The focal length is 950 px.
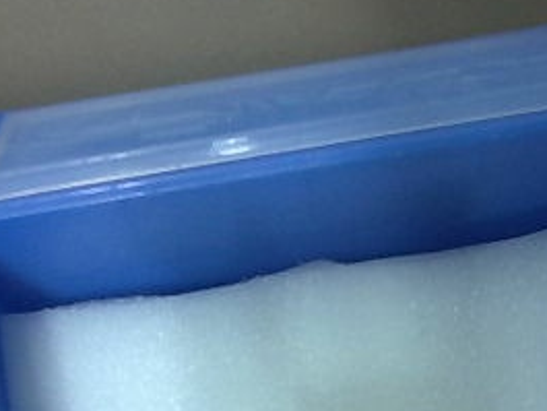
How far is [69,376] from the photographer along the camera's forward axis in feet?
0.828

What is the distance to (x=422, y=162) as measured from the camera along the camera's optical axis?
225 millimetres

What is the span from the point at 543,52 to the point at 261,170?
3.11 inches

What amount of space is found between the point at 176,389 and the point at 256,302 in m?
0.031

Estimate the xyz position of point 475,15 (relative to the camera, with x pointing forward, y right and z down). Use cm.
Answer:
(29.8, 6.3, -5.9)

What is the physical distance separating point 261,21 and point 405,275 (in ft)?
0.322

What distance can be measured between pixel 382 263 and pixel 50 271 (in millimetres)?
85

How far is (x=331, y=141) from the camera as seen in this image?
0.731ft

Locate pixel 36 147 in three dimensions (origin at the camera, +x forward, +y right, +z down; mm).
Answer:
(236, -56, -13)

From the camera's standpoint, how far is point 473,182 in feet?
0.768

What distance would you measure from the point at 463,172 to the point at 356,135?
29 mm

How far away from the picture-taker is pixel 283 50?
300mm

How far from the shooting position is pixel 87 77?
11.95 inches

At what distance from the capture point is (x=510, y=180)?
23.5 cm

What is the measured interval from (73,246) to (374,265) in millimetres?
77

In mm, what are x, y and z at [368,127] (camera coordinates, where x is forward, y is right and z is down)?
(224, 22, -18)

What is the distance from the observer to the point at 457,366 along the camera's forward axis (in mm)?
247

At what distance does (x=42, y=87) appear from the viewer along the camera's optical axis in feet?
0.995
